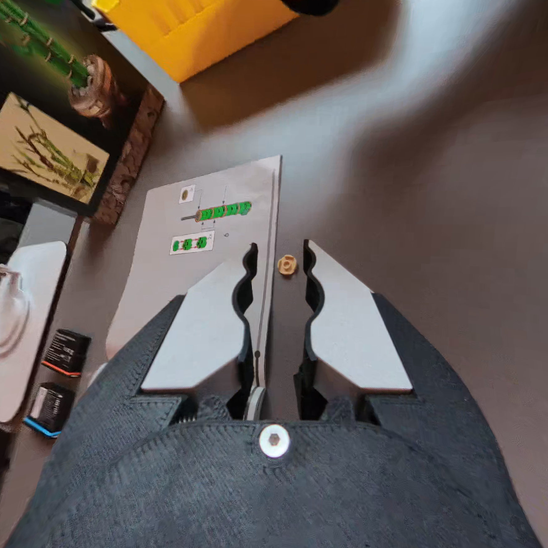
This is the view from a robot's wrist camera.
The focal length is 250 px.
Is the spot at pixel (282, 409) farther from the camera than the spot at pixel (394, 443), or is it the other way around?
[A] the spot at pixel (282, 409)
[B] the spot at pixel (394, 443)
A
What's the distance to the spot at pixel (126, 199) from the camera position?
[A] 56.6 cm
[B] 18.1 cm
[C] 100.0 cm
[D] 32.0 cm
D
Checking: how far is the spot at pixel (128, 271) from my camera right now?
[A] 28.1 cm
[B] 7.0 cm
[C] 14.0 cm
[D] 56.5 cm
A
If I'm looking through this camera, how far away is the spot at pixel (435, 196)?
[A] 34.6 cm
[B] 7.3 cm
[C] 15.9 cm
C
What's the range from the camera to the spot at pixel (199, 228)?
[A] 24.8 cm
[B] 13.3 cm
[C] 46.3 cm
A
